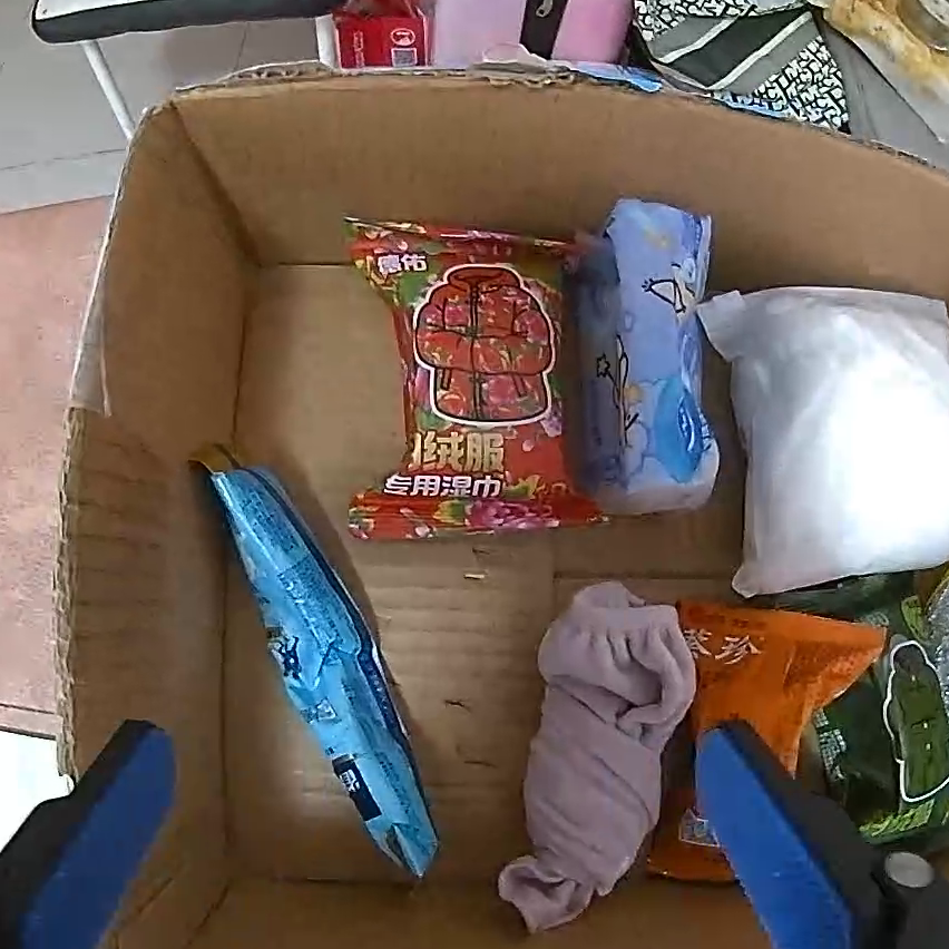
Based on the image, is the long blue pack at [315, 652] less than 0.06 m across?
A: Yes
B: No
A
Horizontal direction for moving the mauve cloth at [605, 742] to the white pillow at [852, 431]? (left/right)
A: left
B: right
B
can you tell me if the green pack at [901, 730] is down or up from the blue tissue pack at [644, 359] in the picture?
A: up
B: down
B
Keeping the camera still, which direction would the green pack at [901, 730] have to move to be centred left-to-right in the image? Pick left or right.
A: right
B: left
B
